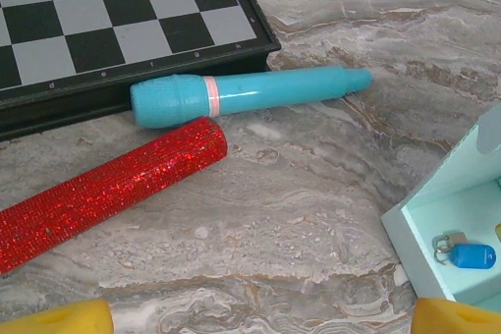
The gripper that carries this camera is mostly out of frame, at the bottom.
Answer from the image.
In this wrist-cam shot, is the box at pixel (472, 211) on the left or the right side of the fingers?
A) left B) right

B)

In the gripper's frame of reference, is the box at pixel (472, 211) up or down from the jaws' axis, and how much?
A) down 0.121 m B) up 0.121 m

A)

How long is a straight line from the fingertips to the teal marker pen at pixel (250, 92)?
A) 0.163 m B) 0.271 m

B)

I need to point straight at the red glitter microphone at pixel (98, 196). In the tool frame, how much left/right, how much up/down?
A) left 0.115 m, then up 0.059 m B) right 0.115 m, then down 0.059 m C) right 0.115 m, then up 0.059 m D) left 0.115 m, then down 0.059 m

D)

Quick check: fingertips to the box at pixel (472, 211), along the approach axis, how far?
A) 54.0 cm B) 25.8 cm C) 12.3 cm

B)

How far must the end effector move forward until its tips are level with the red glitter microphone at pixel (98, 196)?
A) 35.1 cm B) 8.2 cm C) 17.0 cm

C)

